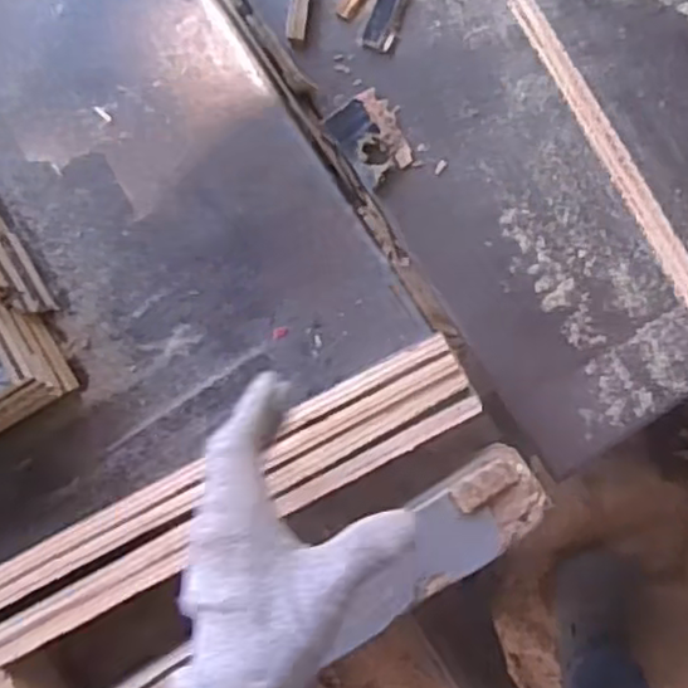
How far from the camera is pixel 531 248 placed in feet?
2.086

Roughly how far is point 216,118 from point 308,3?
0.111m

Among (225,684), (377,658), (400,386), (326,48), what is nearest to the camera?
(225,684)

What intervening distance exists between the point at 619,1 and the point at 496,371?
292mm

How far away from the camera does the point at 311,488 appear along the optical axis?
58.6 centimetres

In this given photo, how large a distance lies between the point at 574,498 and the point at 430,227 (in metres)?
0.837

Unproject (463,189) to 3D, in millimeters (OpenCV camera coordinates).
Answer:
(90, -117, 640)

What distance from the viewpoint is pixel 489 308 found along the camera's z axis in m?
0.640

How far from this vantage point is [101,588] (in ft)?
2.050

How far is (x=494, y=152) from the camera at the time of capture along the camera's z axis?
634mm

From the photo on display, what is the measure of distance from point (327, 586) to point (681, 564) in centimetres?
113.3

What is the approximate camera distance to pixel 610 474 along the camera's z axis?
1.395 m

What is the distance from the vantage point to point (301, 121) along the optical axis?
25.53 inches

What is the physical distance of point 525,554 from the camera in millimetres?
1406

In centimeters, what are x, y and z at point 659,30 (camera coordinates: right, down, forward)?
(23.5, -23.4, 61.5)

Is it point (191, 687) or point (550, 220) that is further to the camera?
point (550, 220)

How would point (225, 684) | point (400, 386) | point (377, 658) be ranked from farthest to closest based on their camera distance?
point (377, 658), point (400, 386), point (225, 684)

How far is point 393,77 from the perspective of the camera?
64.0 centimetres

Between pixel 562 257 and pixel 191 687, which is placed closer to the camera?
pixel 191 687

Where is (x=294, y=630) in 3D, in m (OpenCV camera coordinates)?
(-0.023, 0.140, 0.434)

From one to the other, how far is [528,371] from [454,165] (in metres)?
0.165

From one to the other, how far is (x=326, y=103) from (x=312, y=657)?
1.291ft

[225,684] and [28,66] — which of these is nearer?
[225,684]
